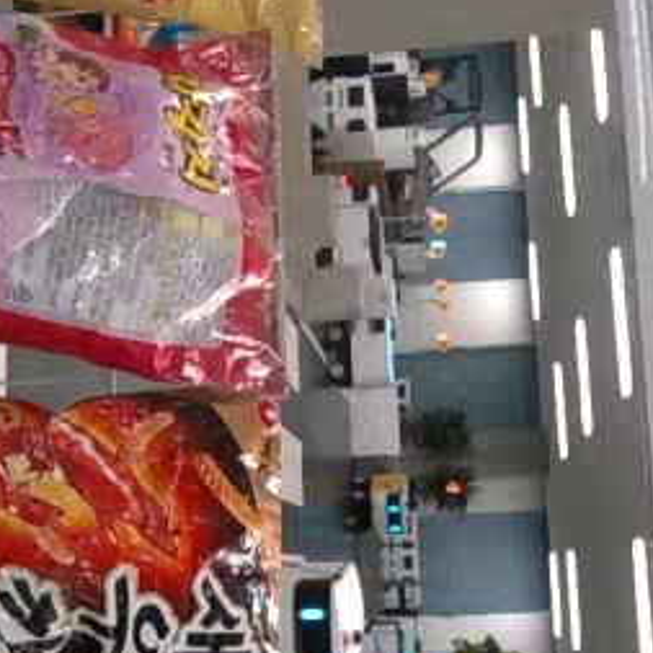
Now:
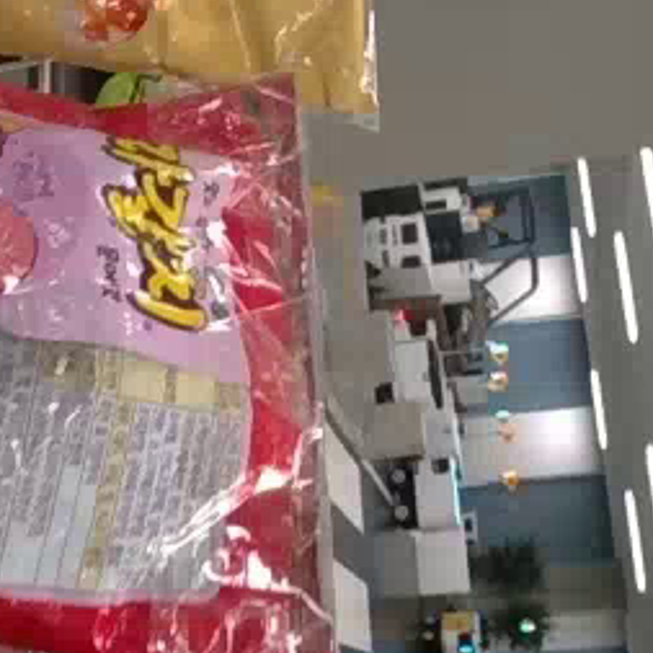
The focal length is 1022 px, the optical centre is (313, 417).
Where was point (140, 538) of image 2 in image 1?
[181, 308]
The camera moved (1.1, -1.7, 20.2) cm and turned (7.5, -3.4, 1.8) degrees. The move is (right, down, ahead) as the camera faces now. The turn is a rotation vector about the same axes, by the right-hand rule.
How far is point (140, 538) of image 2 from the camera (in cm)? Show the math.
Match in image 1: (181, 308)
Lens distortion: small
With the camera's turn undone = (181, 308) rotated by (-7.5, 3.4, -1.8) degrees = (242, 446)
Shift in x = 242 − 140 = 102 px
Pixels from centre = 242 − 313 = -71 px
Depth = (focal length × move right − pixels from centre × move ahead) ÷ shift = (1022 × 1.1 − (-71) × 20.2) ÷ 102 = (1124.2 − (-1434.2)) ÷ 102 = 2558.4 ÷ 102 = 25.1 cm
